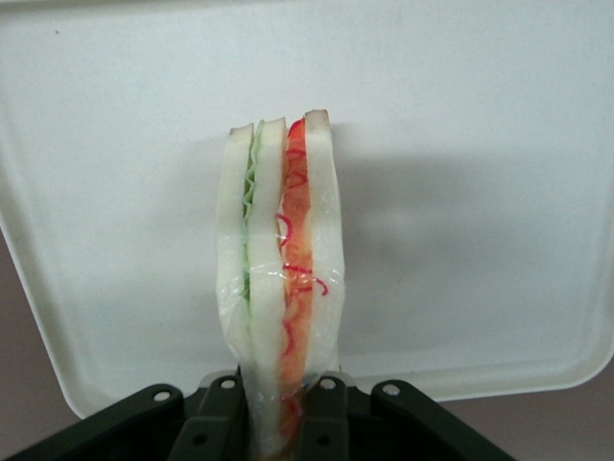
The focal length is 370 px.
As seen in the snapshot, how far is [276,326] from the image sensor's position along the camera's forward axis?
0.13 m

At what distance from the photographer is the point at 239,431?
0.11 meters

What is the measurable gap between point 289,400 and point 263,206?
7.2 cm

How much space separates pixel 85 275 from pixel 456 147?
0.24 metres

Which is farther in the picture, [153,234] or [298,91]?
[153,234]

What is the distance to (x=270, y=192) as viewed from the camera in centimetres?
15.3

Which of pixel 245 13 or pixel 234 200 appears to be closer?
pixel 234 200

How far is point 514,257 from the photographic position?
239 mm

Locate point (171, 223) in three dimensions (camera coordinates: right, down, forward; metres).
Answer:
(-0.084, -0.007, 0.224)

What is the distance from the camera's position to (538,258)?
0.787 ft

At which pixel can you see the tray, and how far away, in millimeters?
(480, 116), 210 millimeters

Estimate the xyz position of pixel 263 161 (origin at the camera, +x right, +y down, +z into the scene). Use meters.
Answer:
(-0.020, -0.032, 0.164)

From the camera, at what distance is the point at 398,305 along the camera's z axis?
248 millimetres

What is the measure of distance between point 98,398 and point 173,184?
16.6 cm

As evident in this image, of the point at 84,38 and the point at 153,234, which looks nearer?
the point at 84,38

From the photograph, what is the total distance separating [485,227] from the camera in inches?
9.12

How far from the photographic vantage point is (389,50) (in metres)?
0.20

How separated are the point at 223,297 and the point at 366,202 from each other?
11.8 cm
